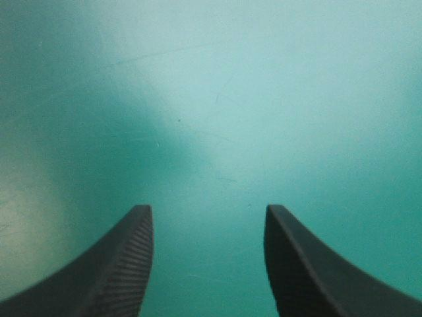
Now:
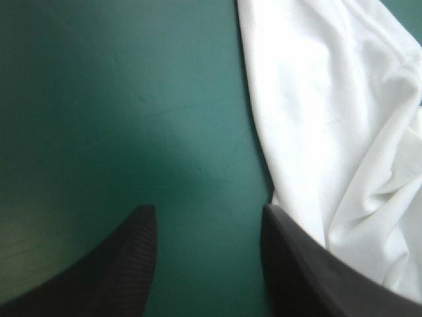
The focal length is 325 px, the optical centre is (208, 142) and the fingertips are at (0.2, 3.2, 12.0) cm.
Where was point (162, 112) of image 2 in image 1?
[138, 57]
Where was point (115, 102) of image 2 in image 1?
[84, 45]
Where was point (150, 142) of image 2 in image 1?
[125, 91]
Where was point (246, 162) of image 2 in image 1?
[229, 114]
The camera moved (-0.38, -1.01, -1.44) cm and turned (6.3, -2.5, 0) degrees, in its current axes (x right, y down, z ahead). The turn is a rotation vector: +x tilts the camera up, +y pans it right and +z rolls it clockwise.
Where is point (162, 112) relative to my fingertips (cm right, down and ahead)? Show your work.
In image 1: (138, 57)
Lens distortion: small
Without the rotation = (138, 57) rotated by (-6.3, 2.5, 0) degrees = (154, 95)
Disparity in y = 95 - 112 = -17 px
Pixels from centre = 95 - 142 = -47 px
Depth = (focal length * move down - pixels from centre * move ahead) / disparity = (325 * (-1.01) - (-47) * (-1.44)) / (-17) = (-328.25 - 67.68) / (-17) = -395.93 / (-17) = 23.3 cm
Right of the camera = (x - centre x) * depth / focal length = (162 - 208) * 23.3 / 325 = -3.3 cm
Down from the camera = (y - centre y) * depth / focal length = (112 - 142) * 23.3 / 325 = -2.2 cm
From the fingertips = (right, down, depth) - fingertips = (-3.3, -2.2, 23.3) - (0.2, 3.2, 12.0) = (-3.5, -5.4, 11.3) cm
Between the fingers? no
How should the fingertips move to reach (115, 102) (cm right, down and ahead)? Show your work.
In image 1: (84, 45)
Lens distortion: small
Without the rotation = (84, 45) rotated by (-6.3, 2.5, 0) degrees = (103, 84)
Disparity in y = 84 - 102 = -18 px
Pixels from centre = 84 - 142 = -58 px
Depth = (focal length * move down - pixels from centre * move ahead) / disparity = (325 * (-1.01) - (-58) * (-1.44)) / (-18) = (-328.25 - 83.52) / (-18) = -411.77 / (-18) = 22.9 cm
Right of the camera = (x - centre x) * depth / focal length = (115 - 208) * 22.9 / 325 = -6.6 cm
Down from the camera = (y - centre y) * depth / focal length = (102 - 142) * 22.9 / 325 = -2.8 cm
From the fingertips = (right, down, depth) - fingertips = (-6.6, -2.8, 22.9) - (0.2, 3.2, 12.0) = (-6.8, -6.0, 10.9) cm
Between the fingers? no
